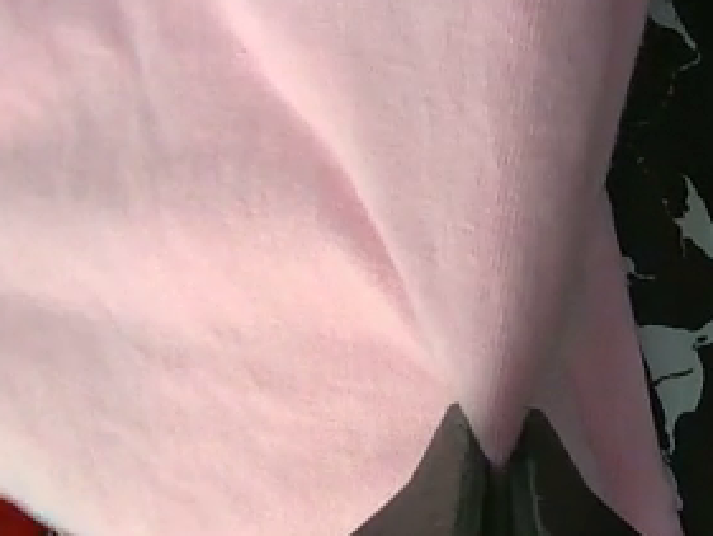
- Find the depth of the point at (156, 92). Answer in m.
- roughly 0.191 m
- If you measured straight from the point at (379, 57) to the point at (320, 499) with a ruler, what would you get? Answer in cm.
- roughly 8.2 cm
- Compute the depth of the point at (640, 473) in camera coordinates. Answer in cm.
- roughly 17.2 cm
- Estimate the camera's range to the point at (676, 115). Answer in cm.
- roughly 14.8 cm
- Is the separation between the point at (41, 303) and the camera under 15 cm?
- no
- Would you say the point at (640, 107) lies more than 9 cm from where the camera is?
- yes
